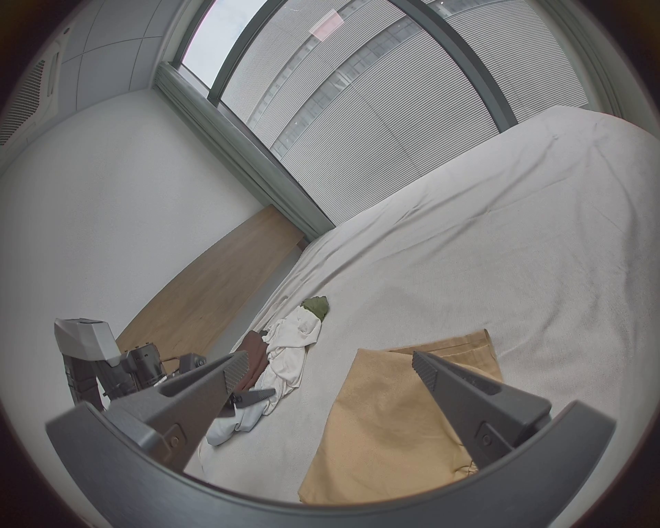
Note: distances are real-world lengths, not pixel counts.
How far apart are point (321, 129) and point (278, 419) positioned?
1.411 m

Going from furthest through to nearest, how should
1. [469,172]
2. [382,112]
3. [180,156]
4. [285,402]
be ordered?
[180,156]
[382,112]
[469,172]
[285,402]

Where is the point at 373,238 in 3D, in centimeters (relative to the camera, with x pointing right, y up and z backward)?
(16.6, 9.9, -65.2)

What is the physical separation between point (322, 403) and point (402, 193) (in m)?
0.952

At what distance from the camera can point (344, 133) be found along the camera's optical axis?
97.3cm

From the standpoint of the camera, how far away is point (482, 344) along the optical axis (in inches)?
6.55

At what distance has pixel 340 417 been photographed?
0.659 feet

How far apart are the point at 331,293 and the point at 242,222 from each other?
101.2 cm

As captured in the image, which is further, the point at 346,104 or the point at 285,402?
the point at 346,104

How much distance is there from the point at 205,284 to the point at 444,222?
3.672 feet

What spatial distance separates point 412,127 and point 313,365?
1219 millimetres

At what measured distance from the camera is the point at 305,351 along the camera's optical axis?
0.423 meters

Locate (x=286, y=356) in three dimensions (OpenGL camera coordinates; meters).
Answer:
(-0.104, -0.223, -0.402)

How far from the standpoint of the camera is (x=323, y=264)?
32.93 inches

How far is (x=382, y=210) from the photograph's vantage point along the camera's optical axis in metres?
0.880

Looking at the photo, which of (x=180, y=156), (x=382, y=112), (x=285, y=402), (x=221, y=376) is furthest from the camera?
(x=180, y=156)

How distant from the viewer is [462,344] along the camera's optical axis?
7.38 inches

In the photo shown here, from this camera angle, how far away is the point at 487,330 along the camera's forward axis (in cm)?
17.5

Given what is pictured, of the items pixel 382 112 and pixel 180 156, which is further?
pixel 180 156

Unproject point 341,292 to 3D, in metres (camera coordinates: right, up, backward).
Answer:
(0.035, -0.083, -0.533)

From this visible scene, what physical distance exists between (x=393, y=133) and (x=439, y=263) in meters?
0.953

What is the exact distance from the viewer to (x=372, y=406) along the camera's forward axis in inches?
7.45

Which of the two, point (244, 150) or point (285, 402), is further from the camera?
point (244, 150)
